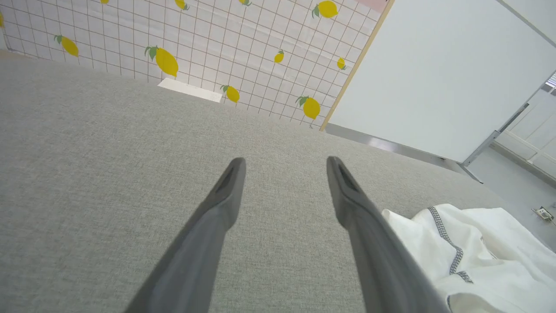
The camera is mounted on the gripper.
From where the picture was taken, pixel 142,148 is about 225 millimeters away.
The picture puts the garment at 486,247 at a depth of 242 millimeters.
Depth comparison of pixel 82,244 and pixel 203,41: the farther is pixel 203,41.
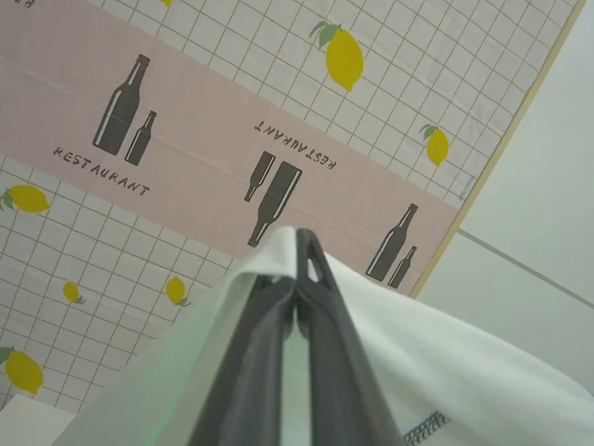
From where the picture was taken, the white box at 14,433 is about 587 millimeters away.
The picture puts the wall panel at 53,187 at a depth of 567 millimeters.
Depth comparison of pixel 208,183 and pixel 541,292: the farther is pixel 541,292.
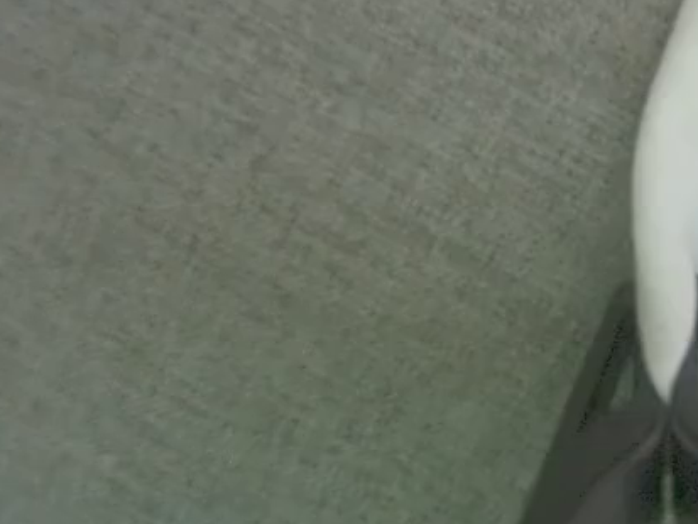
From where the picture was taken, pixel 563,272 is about 117 millimeters away.
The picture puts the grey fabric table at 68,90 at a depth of 131 millimeters.
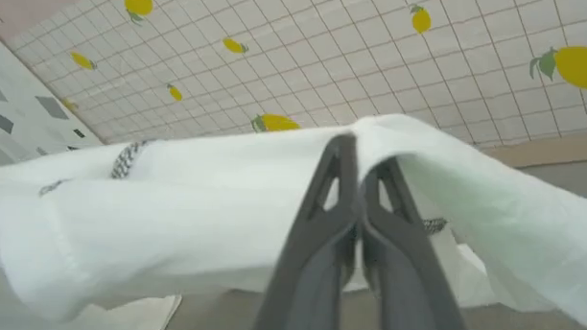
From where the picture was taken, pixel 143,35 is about 958 millimeters away.
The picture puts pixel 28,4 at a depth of 1015 millimeters.
